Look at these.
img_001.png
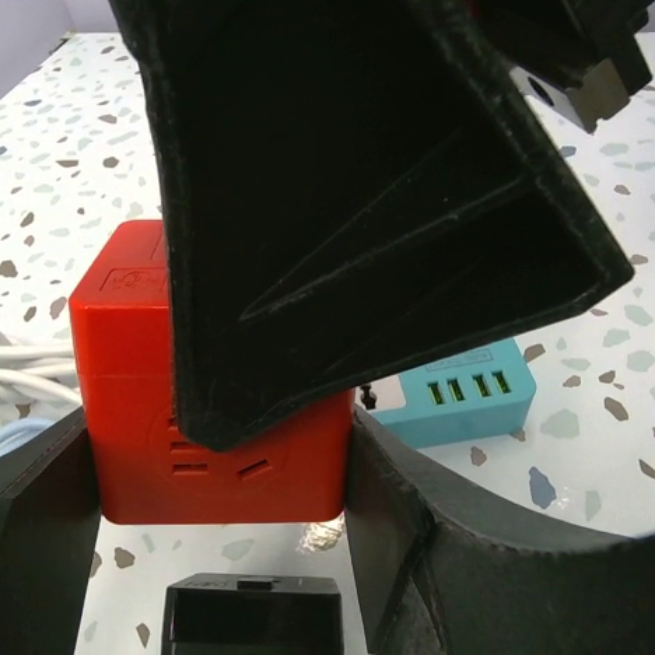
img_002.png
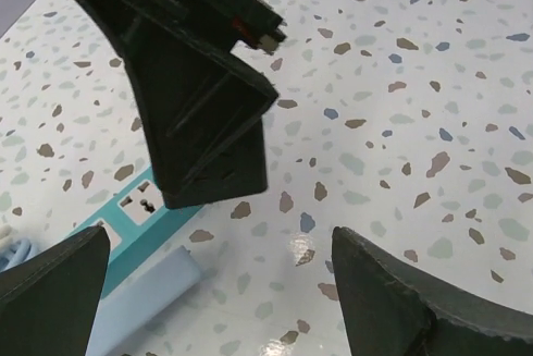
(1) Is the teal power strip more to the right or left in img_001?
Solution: right
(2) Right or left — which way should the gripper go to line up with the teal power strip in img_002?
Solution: left
